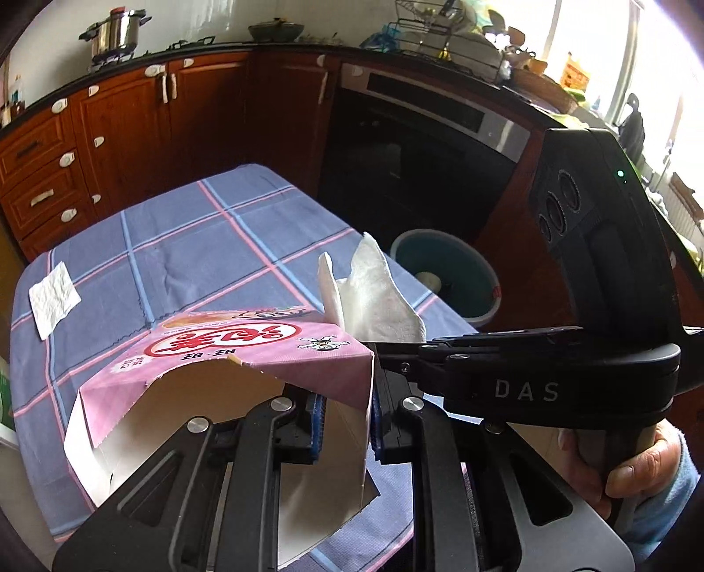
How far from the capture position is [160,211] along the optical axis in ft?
1.230

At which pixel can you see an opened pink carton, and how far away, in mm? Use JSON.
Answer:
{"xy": [247, 343], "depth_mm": 104}

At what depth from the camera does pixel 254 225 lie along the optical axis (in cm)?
38.7

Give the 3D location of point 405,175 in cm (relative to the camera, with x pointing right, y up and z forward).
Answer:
(17.8, 32.2, 72.8)

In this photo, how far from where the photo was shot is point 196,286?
0.295 meters

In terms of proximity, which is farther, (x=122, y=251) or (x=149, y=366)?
(x=122, y=251)

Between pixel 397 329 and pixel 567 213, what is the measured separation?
0.344ft

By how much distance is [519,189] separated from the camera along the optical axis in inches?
20.08

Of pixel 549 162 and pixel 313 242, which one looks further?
pixel 313 242

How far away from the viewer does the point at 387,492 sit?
0.603 ft

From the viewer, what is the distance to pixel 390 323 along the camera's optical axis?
0.468 feet

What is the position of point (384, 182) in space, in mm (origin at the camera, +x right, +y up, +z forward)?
(127, 322, 793)

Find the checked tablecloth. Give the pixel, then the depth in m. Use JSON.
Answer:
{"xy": [197, 229], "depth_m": 0.361}

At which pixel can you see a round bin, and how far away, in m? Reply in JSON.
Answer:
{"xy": [439, 235], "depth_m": 0.551}

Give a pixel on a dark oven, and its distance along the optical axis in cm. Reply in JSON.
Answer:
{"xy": [418, 144], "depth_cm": 64.3}

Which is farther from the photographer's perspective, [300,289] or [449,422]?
[300,289]

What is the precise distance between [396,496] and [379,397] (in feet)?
0.589

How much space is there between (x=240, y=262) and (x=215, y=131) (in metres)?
1.027

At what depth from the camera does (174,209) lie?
0.384 metres

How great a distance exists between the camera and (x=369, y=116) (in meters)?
0.698

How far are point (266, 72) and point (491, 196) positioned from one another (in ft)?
3.313

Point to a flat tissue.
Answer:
(53,299)
